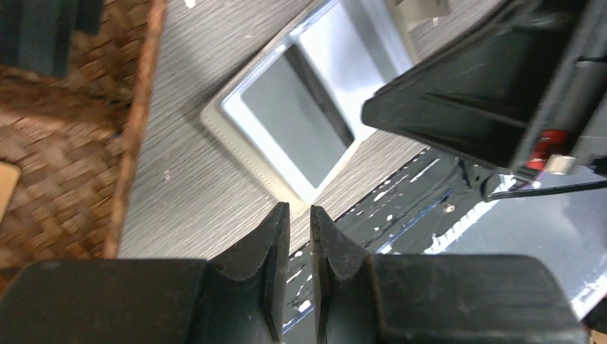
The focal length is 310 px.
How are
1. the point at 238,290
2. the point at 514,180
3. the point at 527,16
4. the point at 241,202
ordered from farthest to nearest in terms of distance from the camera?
the point at 514,180, the point at 241,202, the point at 527,16, the point at 238,290

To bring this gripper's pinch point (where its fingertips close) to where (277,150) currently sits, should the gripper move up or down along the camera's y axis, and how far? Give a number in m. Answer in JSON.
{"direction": "up", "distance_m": 0.035}

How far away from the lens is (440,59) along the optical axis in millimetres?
142

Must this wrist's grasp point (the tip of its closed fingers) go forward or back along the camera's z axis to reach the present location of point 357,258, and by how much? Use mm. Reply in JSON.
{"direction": "back", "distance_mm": 67}

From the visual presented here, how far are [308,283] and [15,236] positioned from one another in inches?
8.18

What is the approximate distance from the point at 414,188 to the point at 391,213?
0.108 feet

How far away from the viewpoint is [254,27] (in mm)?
192

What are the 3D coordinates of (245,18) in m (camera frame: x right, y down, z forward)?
(-0.036, -0.095, 0.188)

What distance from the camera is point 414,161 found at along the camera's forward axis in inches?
11.25

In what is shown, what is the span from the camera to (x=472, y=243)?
0.36 meters

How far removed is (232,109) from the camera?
20.1 cm

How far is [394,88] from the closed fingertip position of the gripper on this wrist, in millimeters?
79

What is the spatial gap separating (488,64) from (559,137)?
43mm

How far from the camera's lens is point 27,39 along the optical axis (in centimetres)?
14.3

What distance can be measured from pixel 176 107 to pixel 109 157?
0.05 meters

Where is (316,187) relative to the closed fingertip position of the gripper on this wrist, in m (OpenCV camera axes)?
(0.013, -0.007, 0.100)

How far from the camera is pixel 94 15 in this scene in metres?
0.15

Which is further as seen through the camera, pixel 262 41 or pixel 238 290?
pixel 262 41

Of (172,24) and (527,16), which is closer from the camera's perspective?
(527,16)

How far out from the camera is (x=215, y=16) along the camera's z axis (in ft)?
0.59

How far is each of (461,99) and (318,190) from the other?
0.13m

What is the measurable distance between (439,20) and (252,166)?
19.1 centimetres

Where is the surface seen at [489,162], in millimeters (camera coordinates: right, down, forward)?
(86, -5, 141)

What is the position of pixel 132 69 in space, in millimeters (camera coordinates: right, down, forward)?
(-95, -58, 170)

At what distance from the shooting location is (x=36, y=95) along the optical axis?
15.7cm

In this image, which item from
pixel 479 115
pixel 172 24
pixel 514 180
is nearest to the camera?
pixel 479 115

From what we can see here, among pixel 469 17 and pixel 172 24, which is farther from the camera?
pixel 469 17
